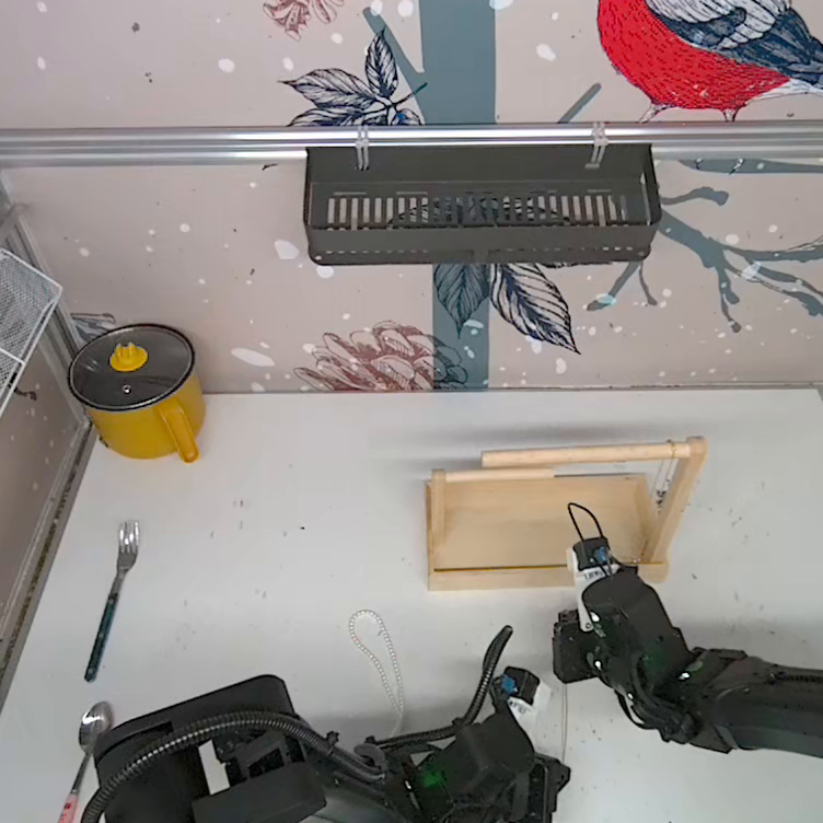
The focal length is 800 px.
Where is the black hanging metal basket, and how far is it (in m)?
(412, 206), 1.077 m
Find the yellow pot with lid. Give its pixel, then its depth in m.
(141, 389), 1.077 m
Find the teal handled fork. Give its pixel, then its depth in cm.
(129, 532), 105.5 cm
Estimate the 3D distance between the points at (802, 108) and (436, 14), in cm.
44.6
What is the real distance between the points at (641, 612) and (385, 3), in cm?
69.0
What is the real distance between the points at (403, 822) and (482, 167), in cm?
72.3
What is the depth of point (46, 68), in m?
0.895
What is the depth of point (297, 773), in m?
0.483
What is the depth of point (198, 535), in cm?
106.6
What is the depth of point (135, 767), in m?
0.478
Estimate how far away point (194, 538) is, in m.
1.057
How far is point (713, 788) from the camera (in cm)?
85.7
